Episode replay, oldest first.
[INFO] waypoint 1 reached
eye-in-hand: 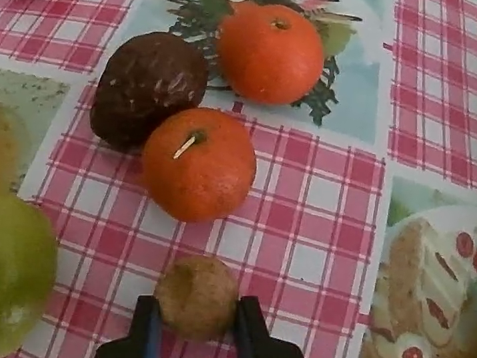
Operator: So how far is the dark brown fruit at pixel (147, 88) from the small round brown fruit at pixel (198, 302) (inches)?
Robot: Just about 2.7 inches.
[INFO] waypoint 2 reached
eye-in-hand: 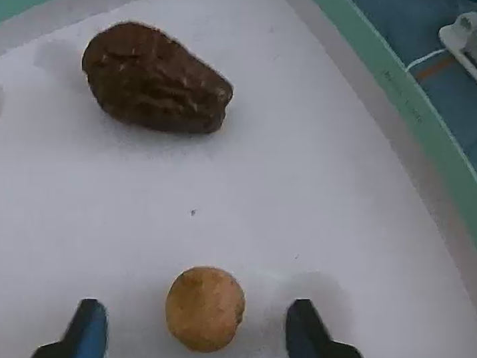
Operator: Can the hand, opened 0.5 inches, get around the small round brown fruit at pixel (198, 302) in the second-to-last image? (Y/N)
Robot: N
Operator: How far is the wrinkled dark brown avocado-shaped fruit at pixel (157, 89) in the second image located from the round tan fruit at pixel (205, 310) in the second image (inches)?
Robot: Around 2.9 inches, point to point.
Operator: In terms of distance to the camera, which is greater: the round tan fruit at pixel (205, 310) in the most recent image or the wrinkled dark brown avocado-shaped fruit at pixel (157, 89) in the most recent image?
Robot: The wrinkled dark brown avocado-shaped fruit is farther.
